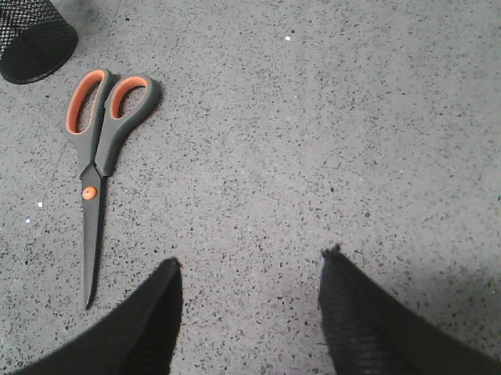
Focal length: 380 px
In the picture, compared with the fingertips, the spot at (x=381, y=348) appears lower.
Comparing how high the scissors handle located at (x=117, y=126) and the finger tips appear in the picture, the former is higher.
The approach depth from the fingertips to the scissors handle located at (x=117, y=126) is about 20 centimetres.
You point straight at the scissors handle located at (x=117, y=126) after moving 10 centimetres to the left and 0 centimetres up.
